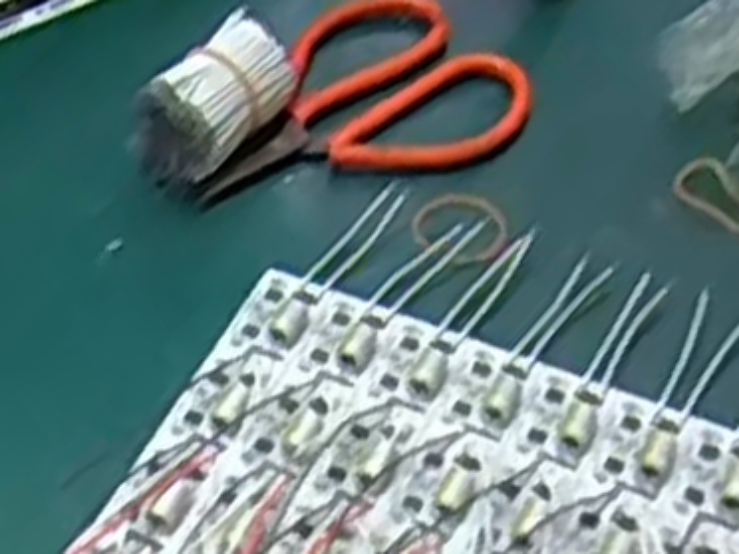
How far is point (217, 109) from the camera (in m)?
0.476
